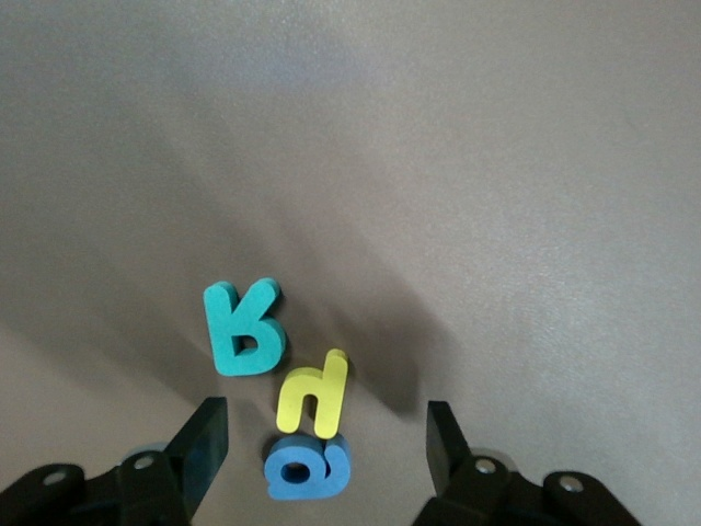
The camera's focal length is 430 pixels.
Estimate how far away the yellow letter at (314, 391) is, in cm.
15.3
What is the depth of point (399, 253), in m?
0.15
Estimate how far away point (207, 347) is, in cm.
15.9
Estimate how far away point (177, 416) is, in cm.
16.5
